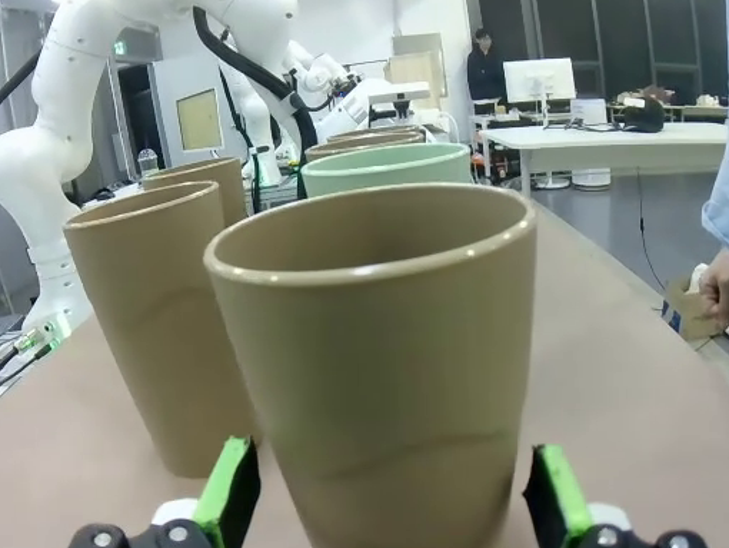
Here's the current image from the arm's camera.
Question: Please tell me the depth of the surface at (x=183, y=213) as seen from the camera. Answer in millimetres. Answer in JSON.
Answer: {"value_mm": 228}

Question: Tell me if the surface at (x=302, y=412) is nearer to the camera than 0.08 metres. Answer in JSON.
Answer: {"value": false}

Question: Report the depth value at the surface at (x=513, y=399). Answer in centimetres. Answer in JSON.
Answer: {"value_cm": 12}

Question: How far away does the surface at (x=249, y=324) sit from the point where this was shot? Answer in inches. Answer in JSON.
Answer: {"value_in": 4}

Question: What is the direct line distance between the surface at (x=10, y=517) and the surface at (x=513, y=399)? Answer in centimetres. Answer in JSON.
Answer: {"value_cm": 31}

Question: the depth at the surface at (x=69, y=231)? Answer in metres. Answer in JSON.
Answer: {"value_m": 0.22}

